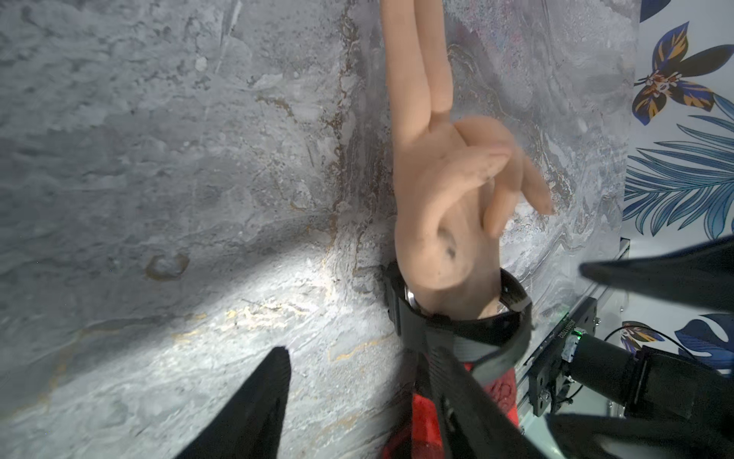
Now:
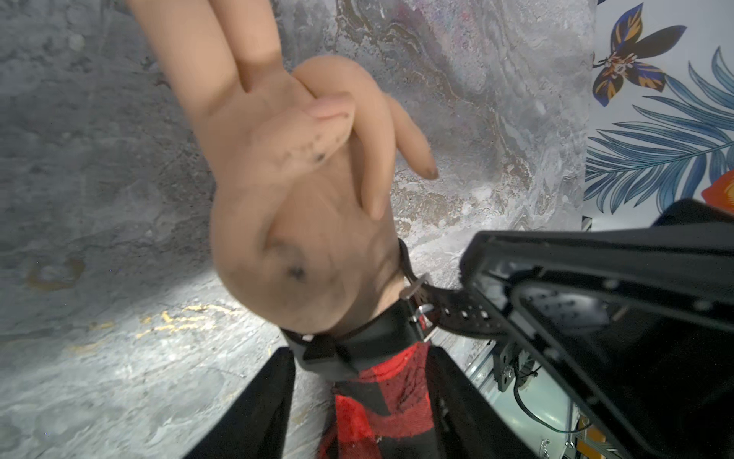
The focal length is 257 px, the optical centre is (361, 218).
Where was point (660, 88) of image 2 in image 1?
[707, 108]
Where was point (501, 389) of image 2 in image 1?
[537, 413]
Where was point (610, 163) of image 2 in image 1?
[651, 183]
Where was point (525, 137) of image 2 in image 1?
[567, 155]
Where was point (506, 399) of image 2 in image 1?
[539, 425]
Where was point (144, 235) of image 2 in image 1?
[236, 235]
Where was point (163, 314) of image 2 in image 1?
[245, 310]
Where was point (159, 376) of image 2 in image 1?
[237, 368]
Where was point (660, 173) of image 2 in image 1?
[708, 196]
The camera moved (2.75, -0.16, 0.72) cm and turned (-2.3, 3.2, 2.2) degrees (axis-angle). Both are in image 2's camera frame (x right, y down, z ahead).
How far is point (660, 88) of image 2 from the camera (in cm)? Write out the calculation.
Same point in image 1: (707, 108)
Lens distortion: small, but non-square pixels can throw off triangulation
Depth by eye ≈ 40.9 cm
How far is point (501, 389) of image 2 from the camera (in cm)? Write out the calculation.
Same point in image 1: (537, 413)
Lens distortion: small, but non-square pixels can throw off triangulation
Depth by eye ≈ 34.2 cm
